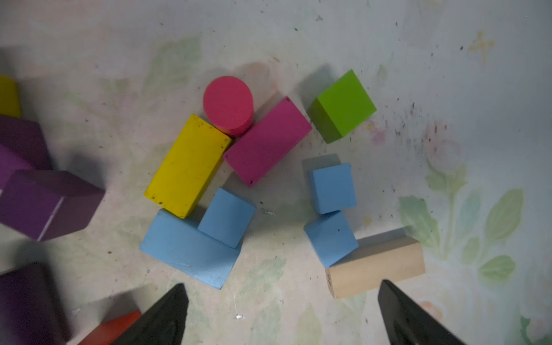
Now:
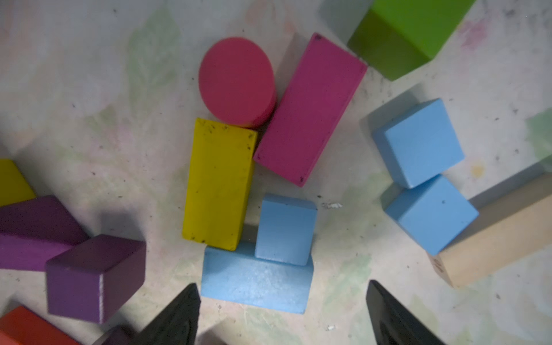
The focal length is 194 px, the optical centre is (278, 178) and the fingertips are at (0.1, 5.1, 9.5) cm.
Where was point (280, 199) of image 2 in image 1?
[232, 192]
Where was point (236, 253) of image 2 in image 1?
[183, 221]
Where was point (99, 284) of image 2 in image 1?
[56, 205]
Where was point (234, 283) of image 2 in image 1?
[172, 247]
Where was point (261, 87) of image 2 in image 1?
[243, 112]
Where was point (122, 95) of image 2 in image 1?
[140, 76]
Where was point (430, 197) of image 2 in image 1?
[331, 223]
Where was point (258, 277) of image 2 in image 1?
[193, 246]
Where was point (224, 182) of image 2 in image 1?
[195, 163]
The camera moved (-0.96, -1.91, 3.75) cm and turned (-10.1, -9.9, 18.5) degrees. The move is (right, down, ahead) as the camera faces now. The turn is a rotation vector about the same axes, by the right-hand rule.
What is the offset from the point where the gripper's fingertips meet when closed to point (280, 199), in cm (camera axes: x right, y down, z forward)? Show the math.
Match in image 1: (232, 192)
Lens distortion: small
Corrected for the turn = (232, 192) rotated by (10.1, 9.9, -18.5) degrees = (267, 167)
Shift in y = 167 - 199 = -32 px
Pixels from centre = 167 - 178 = -11 px
Depth = (focal length * move down - pixels from centre * move ahead) / shift = (194 * (-1.91) - (-11) * 3.75) / (-32) = (-370.54 - (-41.25)) / (-32) = -329.29 / (-32) = 10.3 cm
Right of the camera = (x - centre x) * depth / focal length = (280 - 278) * 10.3 / 194 = 0.1 cm
Down from the camera = (y - centre y) * depth / focal length = (199 - 178) * 10.3 / 194 = 1.1 cm
Offset = (right, down, depth) - fingertips = (0.1, 1.1, 10.3) - (0.1, 5.1, 9.5) = (0.0, -4.0, 0.8) cm
Between the fingers? no
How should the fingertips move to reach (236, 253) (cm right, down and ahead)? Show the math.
Match in image 1: (183, 221)
Lens distortion: small
Corrected for the turn = (183, 221) rotated by (10.1, 9.9, -18.5) degrees = (235, 205)
Shift in y = 205 - 253 = -48 px
Pixels from centre = 205 - 178 = 27 px
Depth = (focal length * move down - pixels from centre * move ahead) / shift = (194 * (-1.91) - 27 * 3.75) / (-48) = (-370.54 - 101.25) / (-48) = -471.79 / (-48) = 9.8 cm
Right of the camera: about -2.1 cm
Down from the camera: about 3.5 cm
Offset = (right, down, depth) - fingertips = (-2.1, 3.5, 9.8) - (0.1, 5.1, 9.5) = (-2.2, -1.6, 0.3) cm
Between the fingers? maybe
